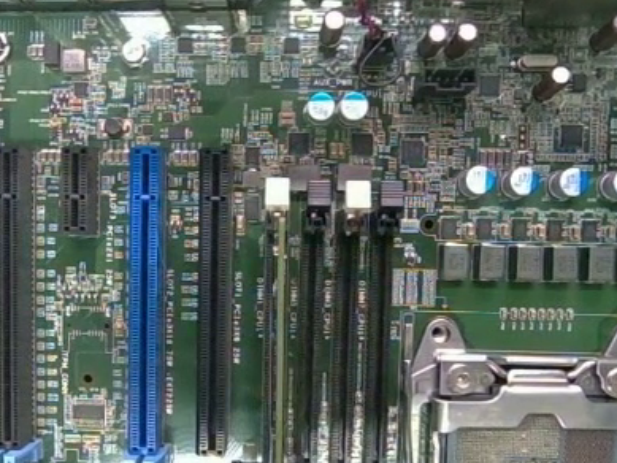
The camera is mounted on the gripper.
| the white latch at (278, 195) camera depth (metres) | 0.17 |
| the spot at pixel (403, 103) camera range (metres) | 0.19 |
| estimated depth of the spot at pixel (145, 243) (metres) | 0.18 |
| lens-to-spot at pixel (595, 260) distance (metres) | 0.19 |
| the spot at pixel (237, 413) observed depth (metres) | 0.19 |
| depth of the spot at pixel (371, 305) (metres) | 0.19 |
